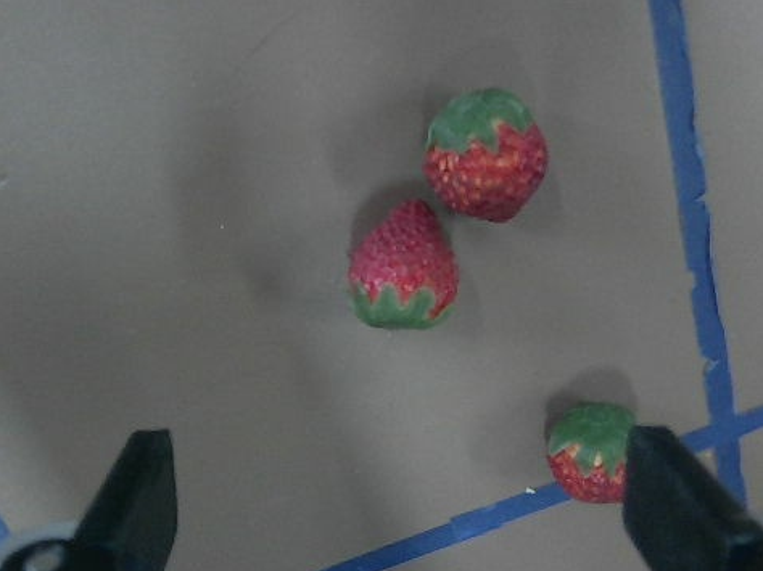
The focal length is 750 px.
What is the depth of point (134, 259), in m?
0.21
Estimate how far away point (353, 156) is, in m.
0.21
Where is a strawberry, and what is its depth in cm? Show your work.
Pixel: (483, 147)
Edge pixels: (441, 111), (529, 199)
Span in the image = √((529 - 441)² + (199 - 111)²) = 124 px
Real span ≈ 3.2 cm
Distance = focal length × real span / span in the image = 750 × 3.2 / 124 = 19.4 cm
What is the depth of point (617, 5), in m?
0.21
